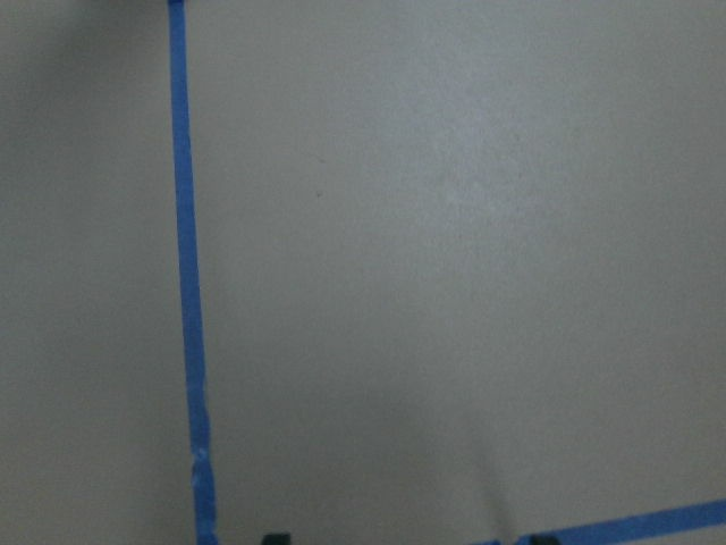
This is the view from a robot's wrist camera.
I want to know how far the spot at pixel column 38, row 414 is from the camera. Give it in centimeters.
~25.6cm
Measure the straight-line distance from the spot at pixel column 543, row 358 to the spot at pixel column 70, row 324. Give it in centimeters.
~24.1cm
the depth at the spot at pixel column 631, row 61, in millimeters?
~317mm
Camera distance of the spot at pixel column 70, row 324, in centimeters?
~27.0cm
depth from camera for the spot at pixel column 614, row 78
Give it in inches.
~12.3in
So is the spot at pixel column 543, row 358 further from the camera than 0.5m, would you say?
No
